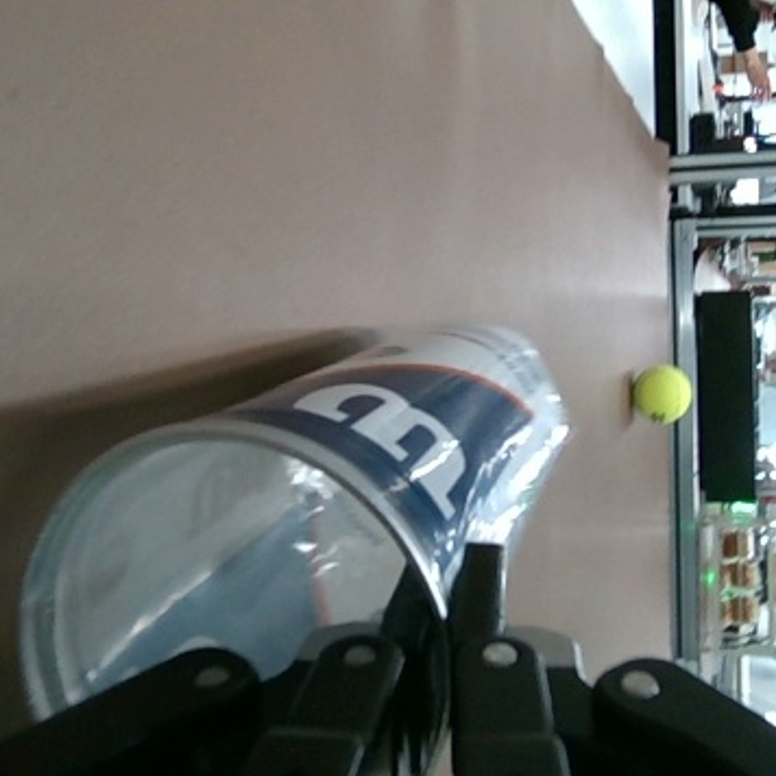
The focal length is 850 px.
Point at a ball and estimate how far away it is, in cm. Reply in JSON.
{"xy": [661, 393], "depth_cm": 96.6}
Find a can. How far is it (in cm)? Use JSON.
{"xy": [245, 528], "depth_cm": 20.0}
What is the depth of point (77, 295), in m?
0.187
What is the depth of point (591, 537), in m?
0.736
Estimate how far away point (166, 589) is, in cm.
18.1
